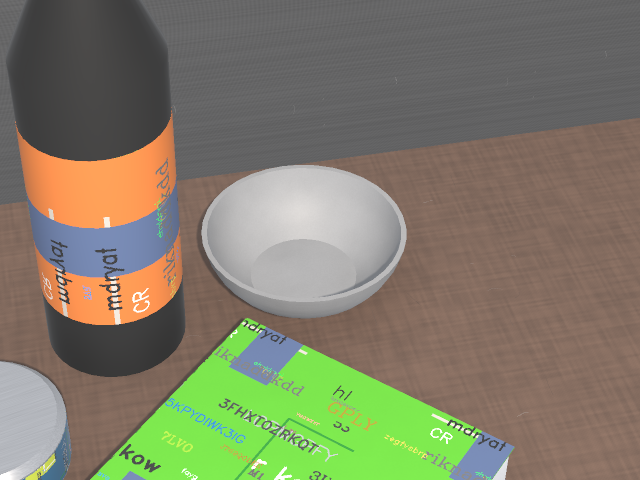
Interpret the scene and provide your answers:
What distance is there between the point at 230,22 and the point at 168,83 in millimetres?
413

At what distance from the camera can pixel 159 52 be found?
680mm

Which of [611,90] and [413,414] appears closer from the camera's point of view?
[413,414]

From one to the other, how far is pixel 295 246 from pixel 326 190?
38mm

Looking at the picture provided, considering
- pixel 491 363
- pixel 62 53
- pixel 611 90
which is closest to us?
pixel 62 53

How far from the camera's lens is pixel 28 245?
0.862m

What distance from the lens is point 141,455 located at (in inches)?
27.97

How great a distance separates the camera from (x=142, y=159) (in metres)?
0.697

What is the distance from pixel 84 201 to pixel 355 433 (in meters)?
0.175

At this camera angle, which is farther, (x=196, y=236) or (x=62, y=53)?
(x=196, y=236)

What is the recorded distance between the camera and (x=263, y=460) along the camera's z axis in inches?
27.93

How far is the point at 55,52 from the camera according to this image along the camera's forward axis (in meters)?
0.655

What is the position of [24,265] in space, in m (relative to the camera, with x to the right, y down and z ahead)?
(-0.172, 0.015, 0.849)

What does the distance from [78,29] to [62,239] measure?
0.120m

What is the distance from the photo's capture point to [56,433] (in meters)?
0.713

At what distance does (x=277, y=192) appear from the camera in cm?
86.2

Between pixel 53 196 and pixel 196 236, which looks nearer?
pixel 53 196

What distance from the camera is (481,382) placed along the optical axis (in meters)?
0.787

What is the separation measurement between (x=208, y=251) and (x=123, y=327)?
0.071 metres

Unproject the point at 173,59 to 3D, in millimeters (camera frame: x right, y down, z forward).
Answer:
(-112, -138, 1111)

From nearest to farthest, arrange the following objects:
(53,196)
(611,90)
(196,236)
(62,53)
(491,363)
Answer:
1. (62,53)
2. (53,196)
3. (491,363)
4. (196,236)
5. (611,90)

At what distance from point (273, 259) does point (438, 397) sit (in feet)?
0.448

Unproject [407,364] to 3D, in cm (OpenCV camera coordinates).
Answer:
(4.8, 6.8, 79.6)
